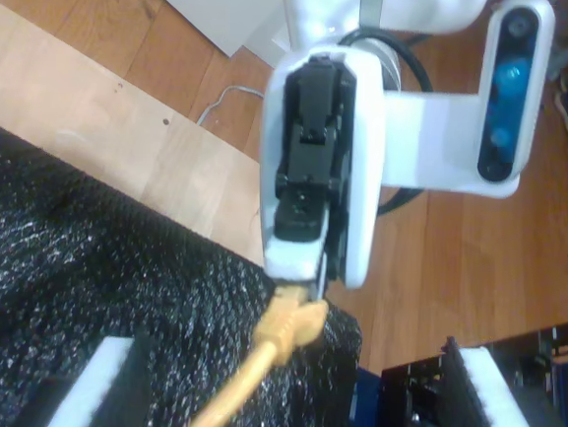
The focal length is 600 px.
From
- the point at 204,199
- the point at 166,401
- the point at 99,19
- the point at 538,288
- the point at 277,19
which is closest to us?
the point at 166,401

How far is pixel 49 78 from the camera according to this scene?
66.7cm

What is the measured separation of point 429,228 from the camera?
8.115 ft

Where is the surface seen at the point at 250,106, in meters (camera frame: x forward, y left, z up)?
(2.153, 0.120, 0.382)

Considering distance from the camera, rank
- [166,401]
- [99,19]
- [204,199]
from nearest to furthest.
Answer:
[166,401]
[204,199]
[99,19]

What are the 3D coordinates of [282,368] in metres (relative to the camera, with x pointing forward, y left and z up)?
(0.571, 0.002, -0.146)

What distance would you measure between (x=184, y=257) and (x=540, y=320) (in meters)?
2.590

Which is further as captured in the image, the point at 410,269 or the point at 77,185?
the point at 410,269

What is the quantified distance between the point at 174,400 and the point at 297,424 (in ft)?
0.423

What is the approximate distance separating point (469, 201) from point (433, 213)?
298 mm

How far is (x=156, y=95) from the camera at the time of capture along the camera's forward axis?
190.7 centimetres

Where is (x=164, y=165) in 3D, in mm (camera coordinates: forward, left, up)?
(705, 139, 56)

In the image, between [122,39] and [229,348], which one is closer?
[229,348]

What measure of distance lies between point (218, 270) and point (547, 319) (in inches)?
102.93

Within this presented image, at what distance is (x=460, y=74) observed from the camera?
314.7 centimetres

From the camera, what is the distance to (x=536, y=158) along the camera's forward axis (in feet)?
10.822

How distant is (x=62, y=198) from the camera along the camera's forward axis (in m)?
0.494

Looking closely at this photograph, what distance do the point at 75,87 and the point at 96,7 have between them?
1.342 m

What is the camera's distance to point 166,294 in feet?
1.710

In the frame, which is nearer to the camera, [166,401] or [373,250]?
[166,401]

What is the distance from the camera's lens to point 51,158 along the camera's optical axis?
502mm

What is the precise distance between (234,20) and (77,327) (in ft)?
5.800

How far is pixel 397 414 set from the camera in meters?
0.678
